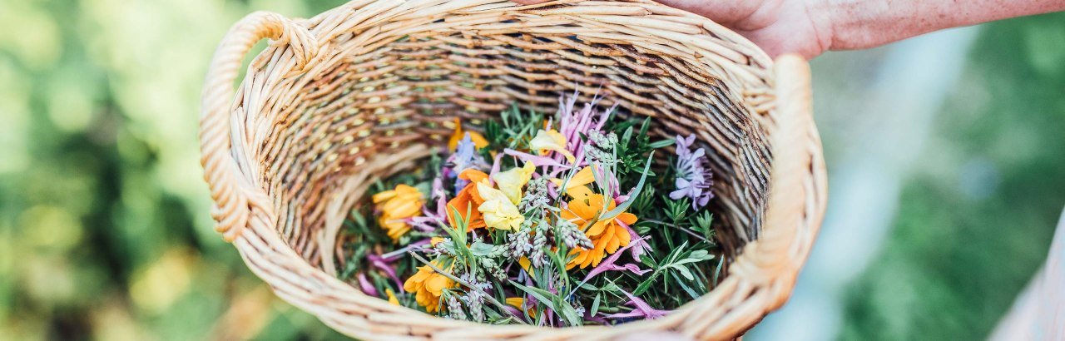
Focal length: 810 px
3D dist the woven basket handle at pixel (788, 176) to the orange flower at pixel (596, 229):
15.7cm.
the orange flower at pixel (596, 229) width estimate:
5.3cm.
